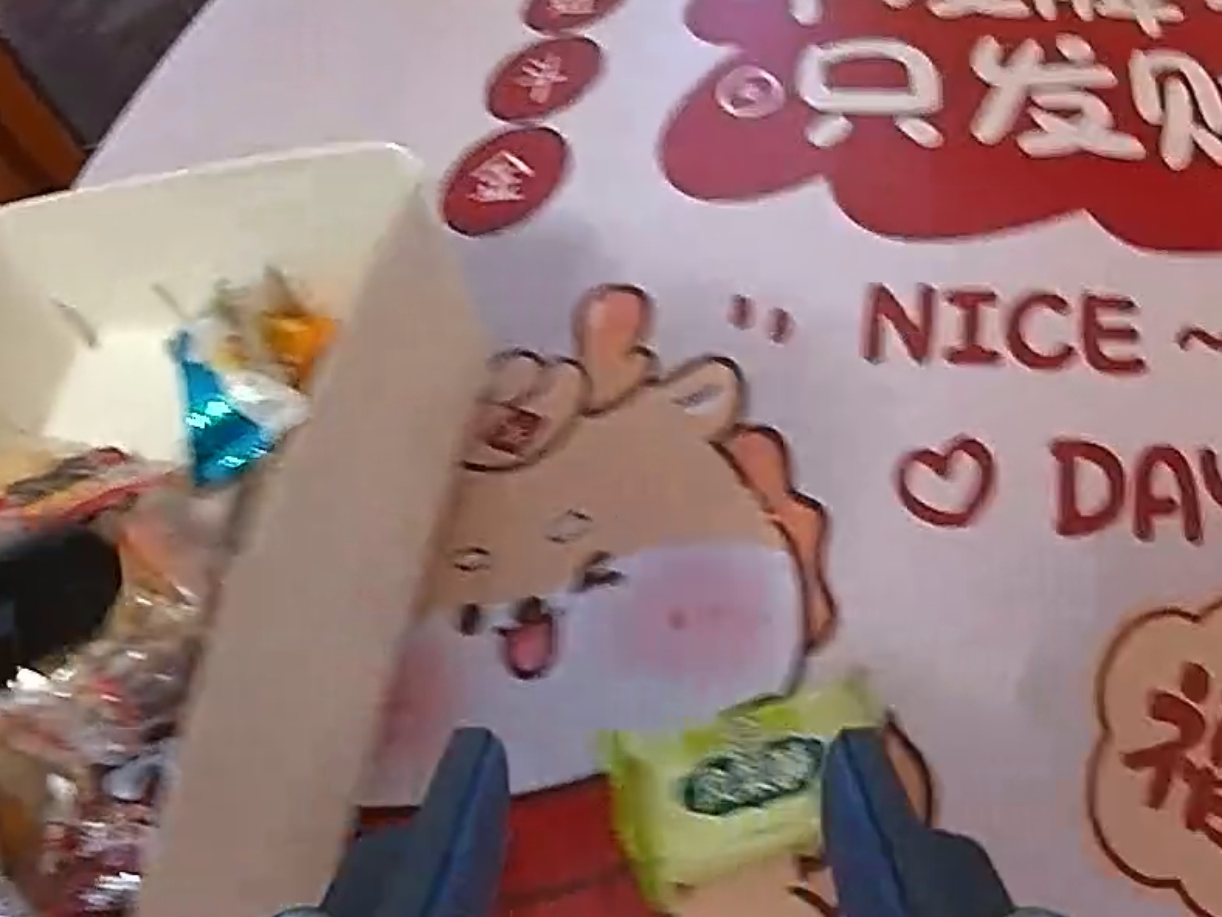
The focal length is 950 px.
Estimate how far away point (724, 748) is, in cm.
22.5
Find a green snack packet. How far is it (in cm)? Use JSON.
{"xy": [706, 799], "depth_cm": 22.0}
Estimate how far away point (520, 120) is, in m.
0.38
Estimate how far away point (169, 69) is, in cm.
49.7
